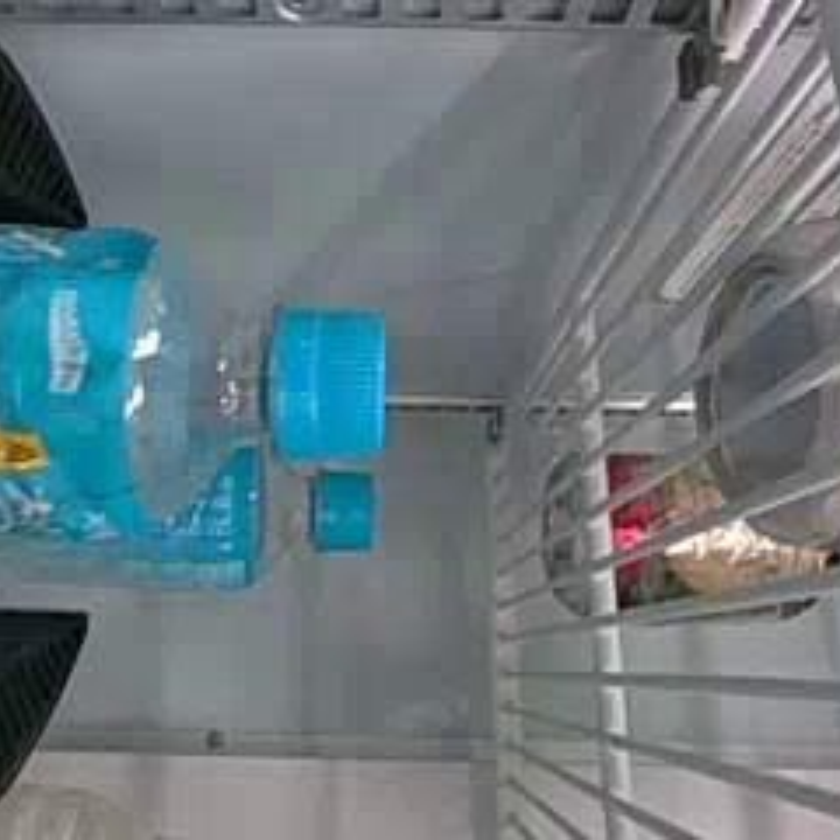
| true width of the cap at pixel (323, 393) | 22 mm. |
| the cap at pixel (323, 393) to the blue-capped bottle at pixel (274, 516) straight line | 144 mm. |
